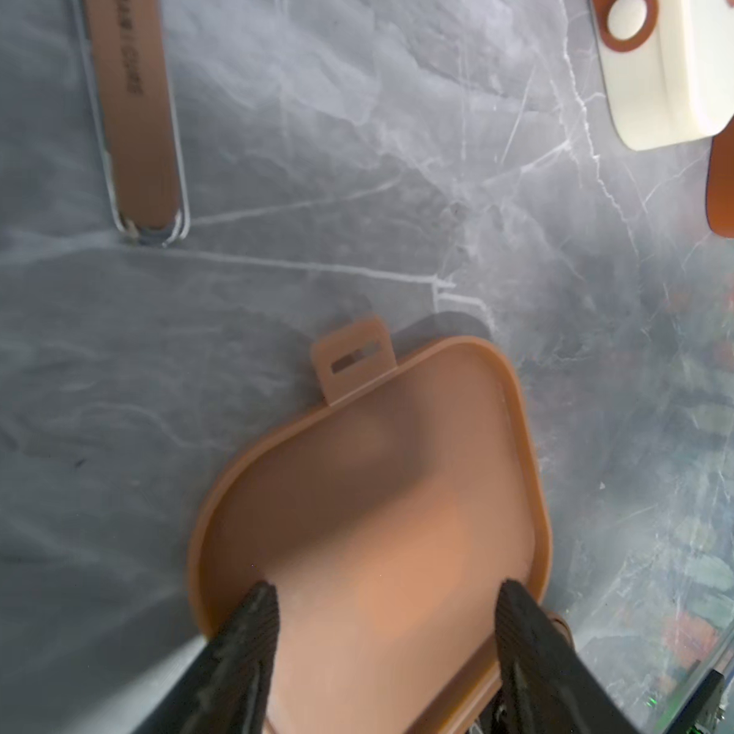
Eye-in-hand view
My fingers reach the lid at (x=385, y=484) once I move 0.3 centimeters left, 1.0 centimeters up and 2.6 centimeters forward.
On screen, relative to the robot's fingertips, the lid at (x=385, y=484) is higher.
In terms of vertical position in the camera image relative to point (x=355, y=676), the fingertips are further up.
